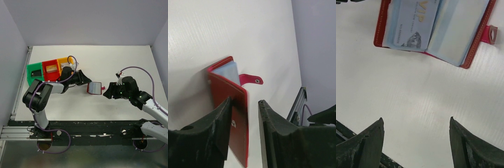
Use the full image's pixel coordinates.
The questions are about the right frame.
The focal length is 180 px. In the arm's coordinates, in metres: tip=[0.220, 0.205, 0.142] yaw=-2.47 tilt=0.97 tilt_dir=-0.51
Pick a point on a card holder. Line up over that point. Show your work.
Card holder: pixel (434, 24)
Going straight down, the gripper lands at: (462, 113)
Offset right in the picture ≈ -0.038 m
Offset up in the picture ≈ 0.134 m
Picture right, in the arm's axes = (cos(yaw), sin(yaw)) = (cos(-2.47), sin(-2.47)) = (-0.783, -0.622)
Picture up, in the arm's axes = (-sin(yaw), cos(yaw)) = (0.622, -0.783)
Move = offset right × picture right + offset up × picture up = -0.038 × (-0.783, -0.622) + 0.134 × (0.622, -0.783) = (0.113, -0.081) m
Target = tip + move = (0.220, 0.205) + (0.113, -0.081) = (0.333, 0.124) m
Distance to move = √(0.113² + (-0.081)²) = 0.139 m
Lined up before moving (within 0.02 m)? 0.139 ≥ 0.02, so no
